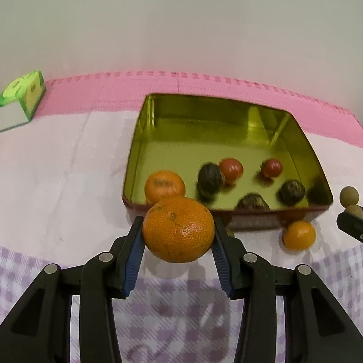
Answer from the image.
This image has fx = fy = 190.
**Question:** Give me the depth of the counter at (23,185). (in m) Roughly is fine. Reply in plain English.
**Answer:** From where the picture was taken, the counter at (23,185) is about 0.20 meters away.

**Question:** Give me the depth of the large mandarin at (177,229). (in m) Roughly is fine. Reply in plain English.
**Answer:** From where the picture was taken, the large mandarin at (177,229) is about 0.09 meters away.

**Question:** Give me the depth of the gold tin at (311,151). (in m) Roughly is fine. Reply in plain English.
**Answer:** From where the picture was taken, the gold tin at (311,151) is about 0.21 meters away.

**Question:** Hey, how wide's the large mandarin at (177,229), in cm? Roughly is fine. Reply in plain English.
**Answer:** The large mandarin at (177,229) has a width of 4 centimeters.

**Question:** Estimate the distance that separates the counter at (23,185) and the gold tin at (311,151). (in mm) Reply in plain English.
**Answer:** The straight-line distance between the counter at (23,185) and the gold tin at (311,151) is 406 millimeters.

